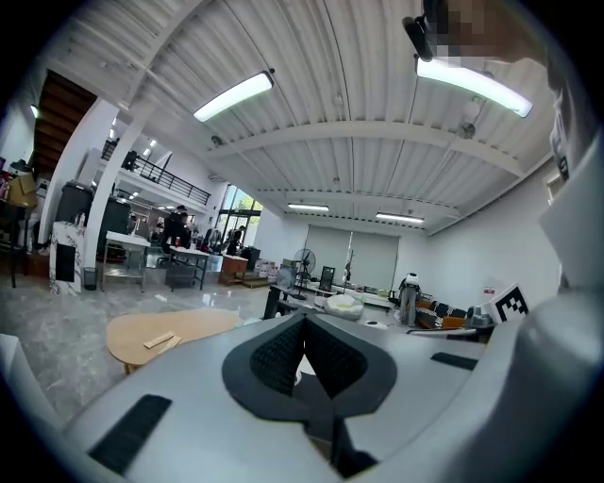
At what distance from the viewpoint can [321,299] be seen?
383.6 centimetres

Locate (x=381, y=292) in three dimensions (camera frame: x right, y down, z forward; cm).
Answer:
(267.1, 172.9, 427.8)

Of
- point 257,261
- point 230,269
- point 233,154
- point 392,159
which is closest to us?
point 392,159

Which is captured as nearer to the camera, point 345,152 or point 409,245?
point 345,152

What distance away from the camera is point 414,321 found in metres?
2.78

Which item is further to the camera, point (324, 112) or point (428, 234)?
point (428, 234)

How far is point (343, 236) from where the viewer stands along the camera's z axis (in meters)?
4.66

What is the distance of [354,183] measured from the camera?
2.84 metres

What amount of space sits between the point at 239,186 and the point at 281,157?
1624 millimetres

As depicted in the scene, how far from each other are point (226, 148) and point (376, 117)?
2545mm

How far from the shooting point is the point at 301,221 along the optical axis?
5.01 m

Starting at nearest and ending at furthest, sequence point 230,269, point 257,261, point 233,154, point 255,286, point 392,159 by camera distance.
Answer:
point 392,159, point 233,154, point 230,269, point 255,286, point 257,261

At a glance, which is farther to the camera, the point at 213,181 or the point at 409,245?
the point at 213,181

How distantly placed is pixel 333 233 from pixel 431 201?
2991 millimetres

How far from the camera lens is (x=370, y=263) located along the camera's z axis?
14.593ft

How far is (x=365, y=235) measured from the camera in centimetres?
452.5

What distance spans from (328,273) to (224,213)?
4.73m

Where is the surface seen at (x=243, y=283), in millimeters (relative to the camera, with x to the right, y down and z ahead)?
(-1650, 1191, 3788)

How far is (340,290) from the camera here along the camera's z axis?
441.9cm

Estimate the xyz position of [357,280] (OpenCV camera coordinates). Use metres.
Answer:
(1.852, 1.320, 4.537)

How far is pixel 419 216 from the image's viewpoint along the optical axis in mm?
3305

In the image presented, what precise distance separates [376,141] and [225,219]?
5.68 m

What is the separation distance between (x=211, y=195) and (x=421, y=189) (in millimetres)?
7337
